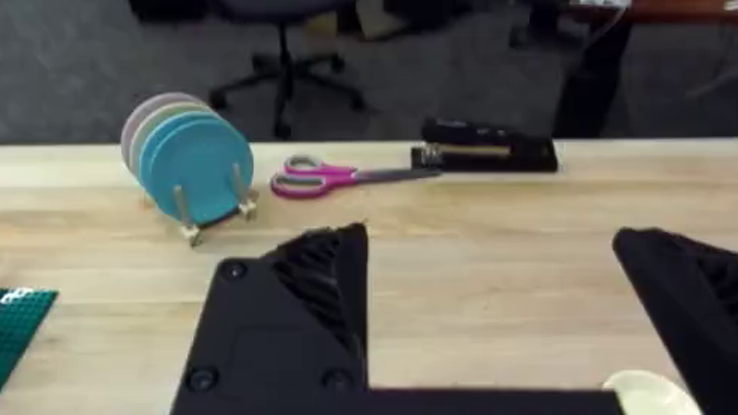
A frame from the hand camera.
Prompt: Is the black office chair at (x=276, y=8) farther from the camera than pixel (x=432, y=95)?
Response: No

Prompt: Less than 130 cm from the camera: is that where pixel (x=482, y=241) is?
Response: Yes

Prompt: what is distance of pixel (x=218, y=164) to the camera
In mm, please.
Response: Its depth is about 580 mm.

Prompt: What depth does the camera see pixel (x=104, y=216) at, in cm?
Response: Approximately 62.4 cm.

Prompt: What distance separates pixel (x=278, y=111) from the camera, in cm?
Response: Around 224.1 cm.

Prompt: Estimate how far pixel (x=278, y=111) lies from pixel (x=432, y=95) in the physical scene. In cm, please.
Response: The distance is about 72.6 cm.

